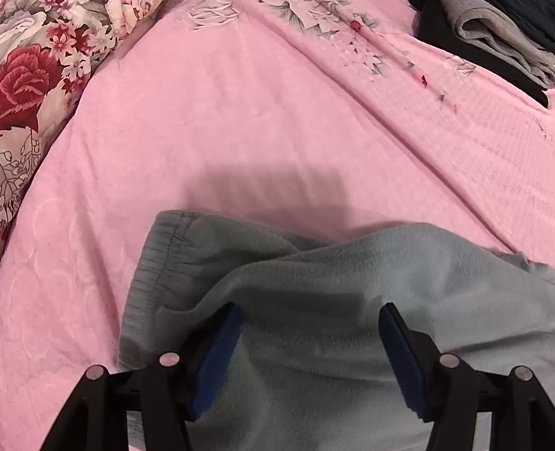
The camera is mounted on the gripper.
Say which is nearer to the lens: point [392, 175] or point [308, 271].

Point [308, 271].

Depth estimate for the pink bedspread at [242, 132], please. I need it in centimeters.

16.8cm.

